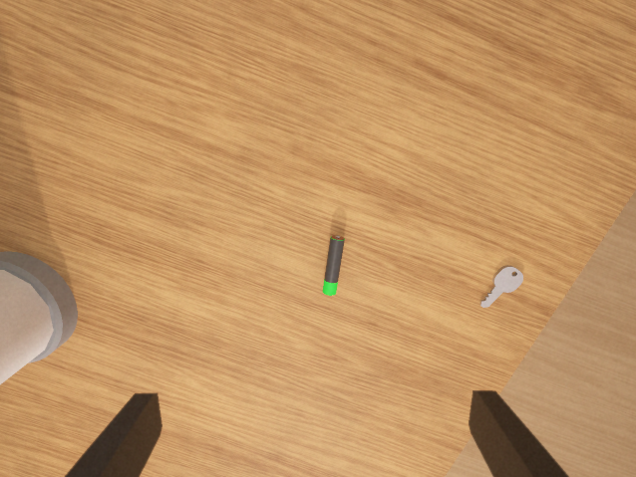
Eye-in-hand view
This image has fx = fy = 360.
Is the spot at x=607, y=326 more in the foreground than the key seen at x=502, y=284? no
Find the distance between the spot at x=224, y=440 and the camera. 0.327m or so.
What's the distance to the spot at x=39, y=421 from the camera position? About 0.331m.
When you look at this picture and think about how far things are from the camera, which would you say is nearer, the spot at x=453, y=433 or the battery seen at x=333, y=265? The battery seen at x=333, y=265 is nearer the lens.
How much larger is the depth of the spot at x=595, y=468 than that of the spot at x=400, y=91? Estimated 0.894m.
